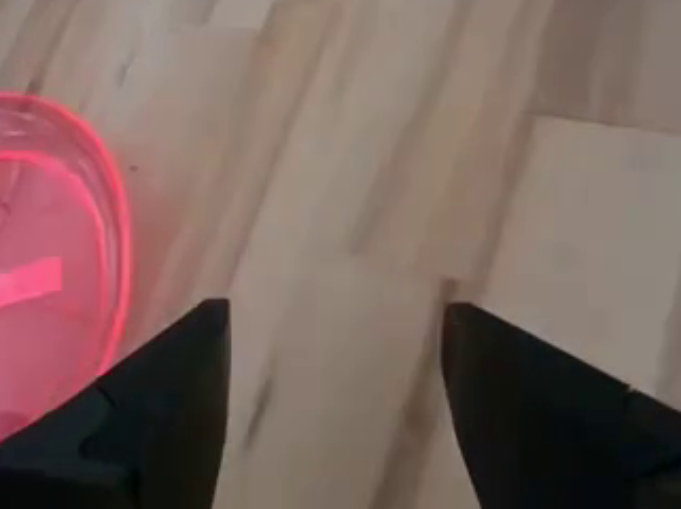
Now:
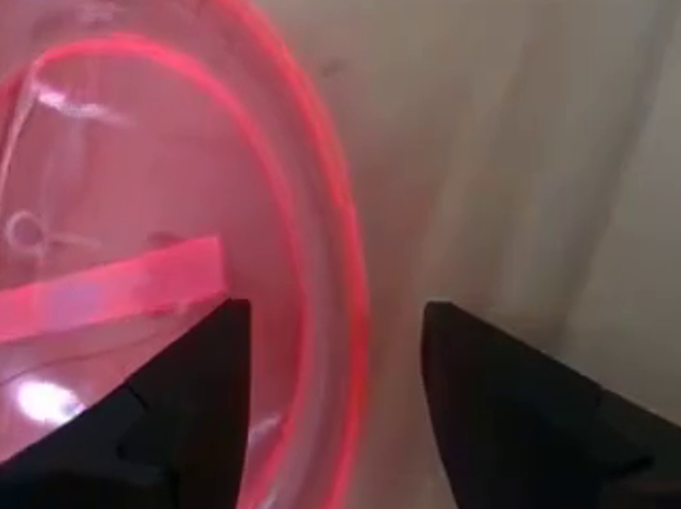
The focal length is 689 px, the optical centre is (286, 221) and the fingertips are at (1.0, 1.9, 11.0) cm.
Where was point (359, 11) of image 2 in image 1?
[153, 142]
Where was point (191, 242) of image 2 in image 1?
[43, 261]
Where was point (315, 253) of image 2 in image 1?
[112, 264]
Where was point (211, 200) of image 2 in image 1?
[58, 238]
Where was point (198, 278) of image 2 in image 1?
[45, 282]
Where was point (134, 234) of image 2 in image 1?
[14, 261]
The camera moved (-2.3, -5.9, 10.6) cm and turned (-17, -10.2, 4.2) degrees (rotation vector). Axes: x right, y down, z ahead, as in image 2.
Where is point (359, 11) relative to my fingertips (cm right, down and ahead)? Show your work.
Same point in image 1: (153, 142)
Lens distortion: small
With the camera's turn undone = (153, 142) rotated by (17, 10.2, -4.2) degrees = (259, -69)
Shift in x = 259 − 359 = -100 px
Pixels from centre = 259 − 286 = -27 px
Depth = (focal length × move right − pixels from centre × move ahead) / shift = (689 × (-2.3) − (-27) × 10.6) / (-100) = (-1584.7 − (-286.2)) / (-100) = -1298.5 / (-100) = 13.0 cm
Right of the camera = (x − centre x) × depth / focal length = (359 − 286) × 13.0 / 689 = 1.4 cm
Down from the camera = (y − centre y) × depth / focal length = (11 − 221) × 13.0 / 689 = -4.0 cm
Offset = (right, down, depth) − fingertips = (1.4, -4.0, 13.0) − (1.0, 1.9, 11.0) = (0.4, -5.9, 2.0) cm
If I closed now, would that point be between the fingertips? no
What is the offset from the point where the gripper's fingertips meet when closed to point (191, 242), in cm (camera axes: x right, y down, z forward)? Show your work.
Same point in image 1: (43, 261)
Lens distortion: small
With the camera's turn undone = (43, 261) rotated by (17, 10.2, -4.2) degrees = (167, 69)
Shift in y = 69 − 242 = -173 px
Pixels from centre = 69 − 221 = -152 px
Depth = (focal length × move down − pixels from centre × move ahead) / shift = (689 × (-5.9) − (-152) × 10.6) / (-173) = (-4065.1 − (-1611.2)) / (-173) = -2453.9 / (-173) = 14.2 cm
Right of the camera = (x − centre x) × depth / focal length = (191 − 286) × 14.2 / 689 = -2.0 cm
Down from the camera = (y − centre y) × depth / focal length = (242 − 221) × 14.2 / 689 = 0.4 cm
Offset = (right, down, depth) − fingertips = (-2.0, 0.4, 14.2) − (1.0, 1.9, 11.0) = (-3.0, -1.5, 3.2) cm
If I closed now, would that point be between the fingertips? no
